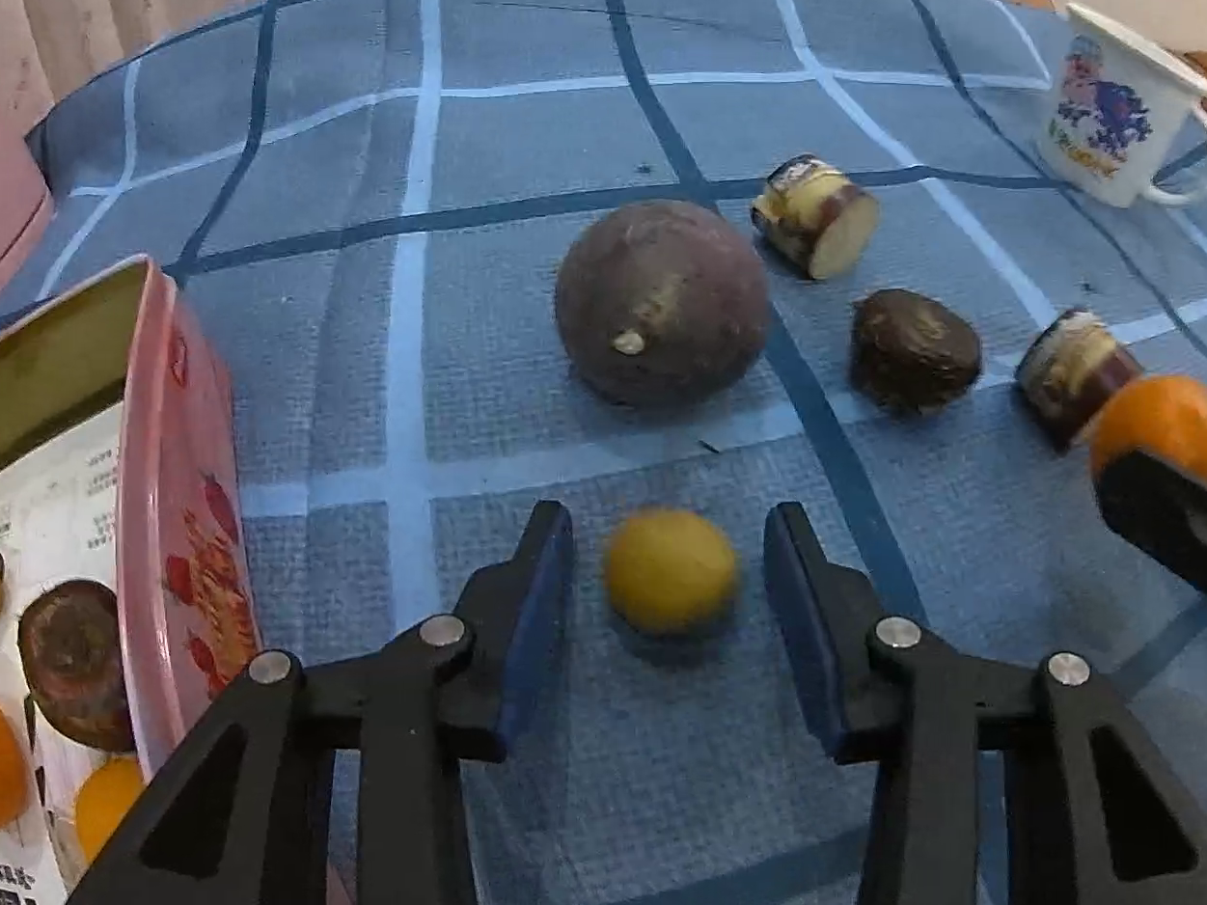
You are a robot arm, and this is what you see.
the green-yellow fruit seen at [670, 569] range from camera:
10 cm.
